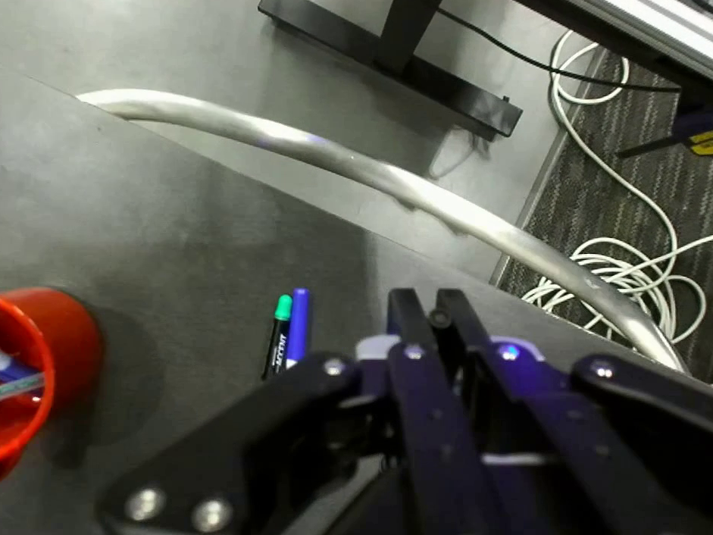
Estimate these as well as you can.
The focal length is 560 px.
camera-to-black pen at pixel column 440, row 318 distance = 16.0 cm
depth to the surface at column 4, row 252 = 35.2 cm
the surface at column 346, row 22 z distance from camera = 111.4 cm
distance the black pen at pixel column 440, row 318 to the surface at column 92, row 38 = 126.8 cm
